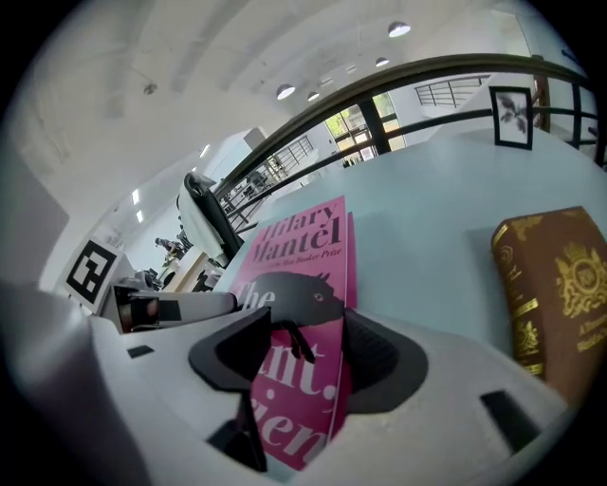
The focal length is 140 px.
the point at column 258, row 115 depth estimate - 398 centimetres
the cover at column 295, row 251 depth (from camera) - 15 centimetres
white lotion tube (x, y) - Not in this picture
